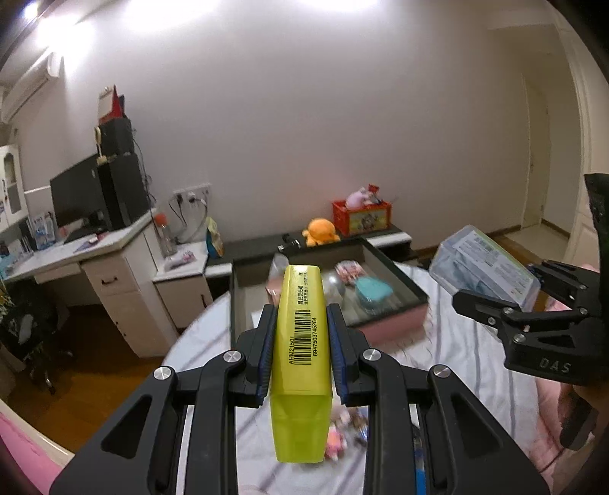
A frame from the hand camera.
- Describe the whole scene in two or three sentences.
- A black gripper holds a yellow-green marker-like object with a barcode label above a bed or table covered in pale striped fabric, where a dark-rimmed tray holds several small items. Another black gripper on the right holds a clear plastic container. Behind them are a plain pale wall, a white desk with a monitor, and a red box with toys near it.
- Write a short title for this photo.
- Gripper at work in a bedroom
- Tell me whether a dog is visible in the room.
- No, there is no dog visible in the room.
- Next, the distance between the surface at <267, 166> and the dark-rimmed pink tray located at <385, 324>.
- About 47.5 inches.
- In this picture, how far from the camera is the dark-rimmed pink tray located at <385, 324>?
- About 11.3 inches.
- What depth would a depth sensor at the camera report for the surface at <137, 125>?
- About 39.5 inches.
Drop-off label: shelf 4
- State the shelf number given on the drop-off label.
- Shelf 4
- The surface at <437, 138> and the surface at <213, 386>: which one is nearer to the camera?
- The surface at <213, 386>.
